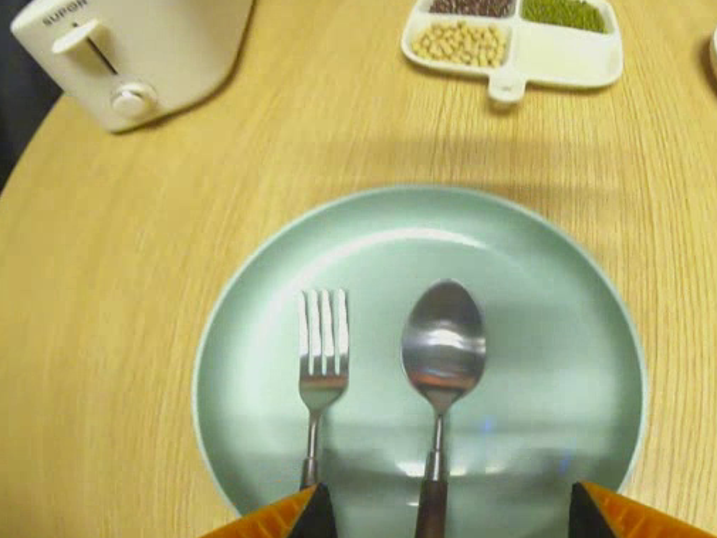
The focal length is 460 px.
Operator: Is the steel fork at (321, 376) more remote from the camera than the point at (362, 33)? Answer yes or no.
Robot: no
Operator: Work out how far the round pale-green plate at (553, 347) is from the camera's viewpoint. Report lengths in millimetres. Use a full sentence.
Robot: The camera is separated from the round pale-green plate at (553, 347) by 205 mm.
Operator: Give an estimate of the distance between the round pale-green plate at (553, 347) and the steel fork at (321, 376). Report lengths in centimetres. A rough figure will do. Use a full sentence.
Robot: The real-world distance between the round pale-green plate at (553, 347) and the steel fork at (321, 376) is approximately 11 cm.
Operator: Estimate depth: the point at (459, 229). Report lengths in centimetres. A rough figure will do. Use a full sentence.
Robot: The estimated depth of the point at (459, 229) from the camera is 23 cm.
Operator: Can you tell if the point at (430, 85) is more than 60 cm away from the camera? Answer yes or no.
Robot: no
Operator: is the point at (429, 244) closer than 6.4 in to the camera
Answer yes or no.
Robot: no
